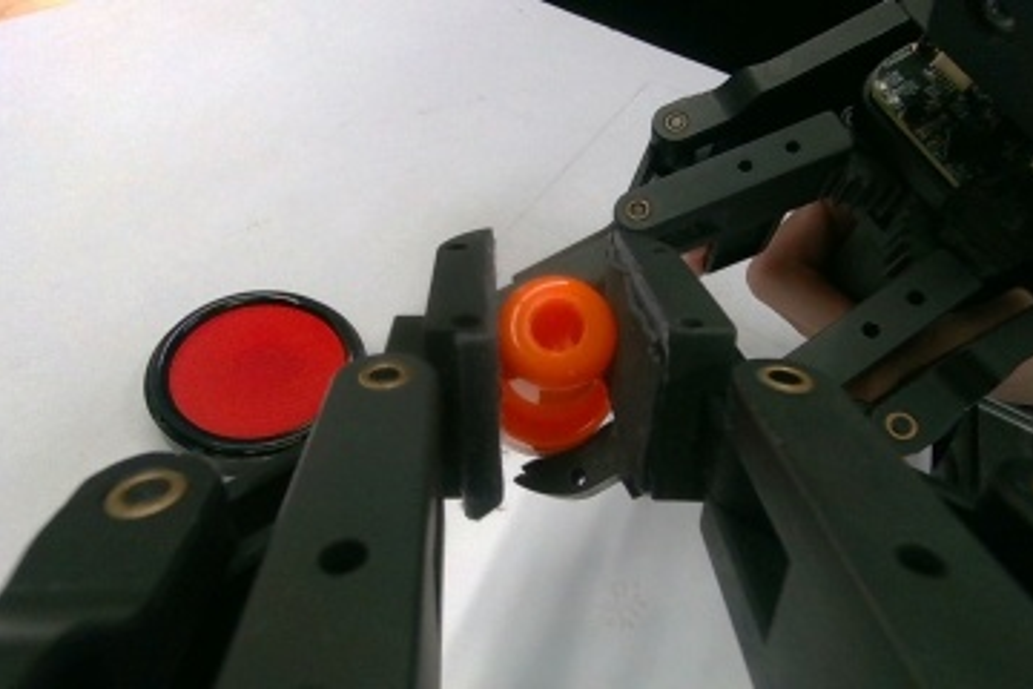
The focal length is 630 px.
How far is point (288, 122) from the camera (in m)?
0.314
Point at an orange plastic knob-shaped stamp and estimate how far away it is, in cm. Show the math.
Position in the image: (555, 317)
Opposite edges: (558, 277), (558, 449)
Apparent size = 449 − 277 = 172 px
True size ≈ 2.9 cm
Depth = focal length × true size / apparent size = 630 × 2.9 / 172 = 10.6 cm
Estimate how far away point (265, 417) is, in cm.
19.2
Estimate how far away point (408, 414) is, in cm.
6.8
